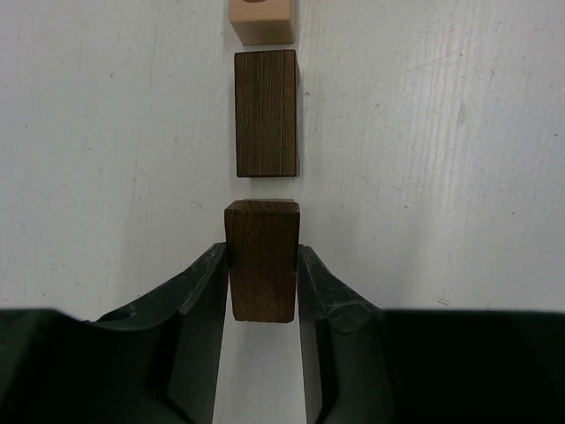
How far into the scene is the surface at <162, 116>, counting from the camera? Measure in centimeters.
20

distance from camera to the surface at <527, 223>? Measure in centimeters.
18

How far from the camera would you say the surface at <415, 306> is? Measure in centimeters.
20

